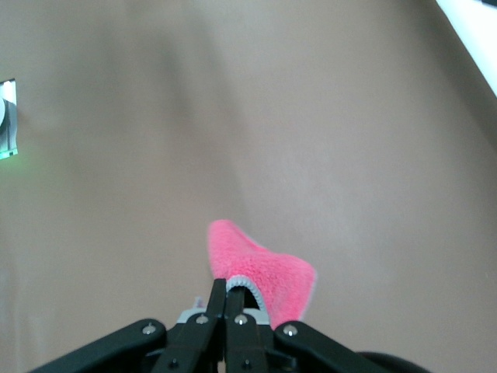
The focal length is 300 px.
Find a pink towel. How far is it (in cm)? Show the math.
Pixel: (280, 280)
Endpoints: (209, 251), (308, 305)
Size in the image = √((308 - 209)² + (305 - 251)²) = 113 px
Real size ≈ 7.3 cm
Distance from the camera = focal length × real size / size in the image = 300 × 7.3 / 113 = 19.4 cm
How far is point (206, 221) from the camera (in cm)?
54.7
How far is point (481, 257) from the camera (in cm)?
47.6
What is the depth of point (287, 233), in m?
0.52
